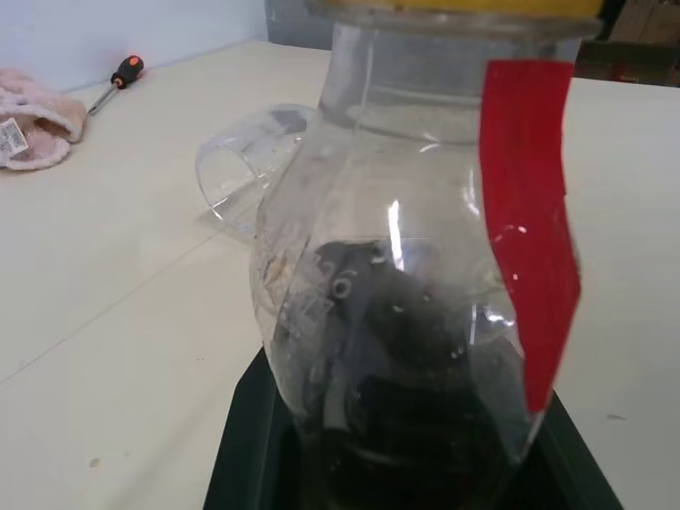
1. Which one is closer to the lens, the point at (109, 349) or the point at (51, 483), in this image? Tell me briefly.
The point at (51, 483) is closer to the camera.
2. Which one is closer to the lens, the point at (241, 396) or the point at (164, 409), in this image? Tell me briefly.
The point at (241, 396) is closer to the camera.
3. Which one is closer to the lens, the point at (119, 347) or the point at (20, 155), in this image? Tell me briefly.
The point at (119, 347) is closer to the camera.
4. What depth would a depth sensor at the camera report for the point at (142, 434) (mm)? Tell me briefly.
About 156 mm from the camera.
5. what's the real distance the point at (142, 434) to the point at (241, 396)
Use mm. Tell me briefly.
Looks like 114 mm.
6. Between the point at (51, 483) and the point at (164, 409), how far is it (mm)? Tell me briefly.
Somewhere around 41 mm.
